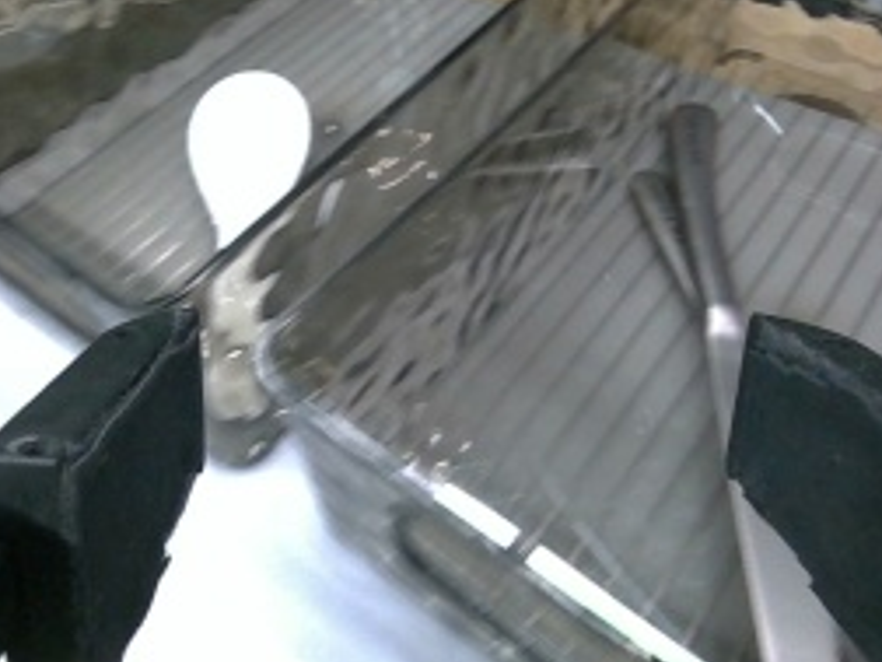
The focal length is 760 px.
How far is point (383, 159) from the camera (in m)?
0.19
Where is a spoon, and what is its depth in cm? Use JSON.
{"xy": [250, 117], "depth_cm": 27.8}
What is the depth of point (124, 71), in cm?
31.5
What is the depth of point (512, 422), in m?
0.21
